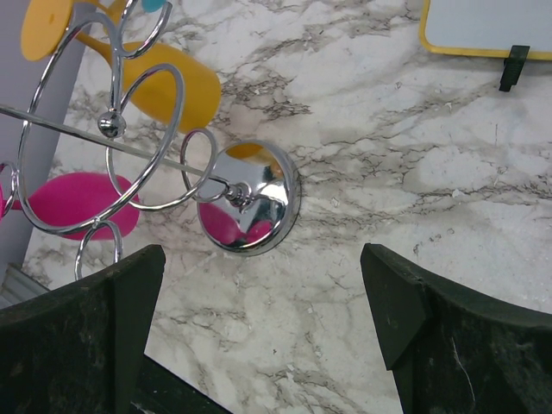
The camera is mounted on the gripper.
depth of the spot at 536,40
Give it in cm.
28.1 centimeters

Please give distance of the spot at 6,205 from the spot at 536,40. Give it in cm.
44.4 centimeters

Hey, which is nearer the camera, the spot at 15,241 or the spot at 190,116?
the spot at 190,116

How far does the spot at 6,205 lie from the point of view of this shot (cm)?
25.4 centimeters

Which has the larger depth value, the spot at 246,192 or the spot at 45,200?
the spot at 246,192

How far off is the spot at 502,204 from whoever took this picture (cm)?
30.5 centimeters

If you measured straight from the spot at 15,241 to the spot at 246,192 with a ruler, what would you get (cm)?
58.9 centimeters

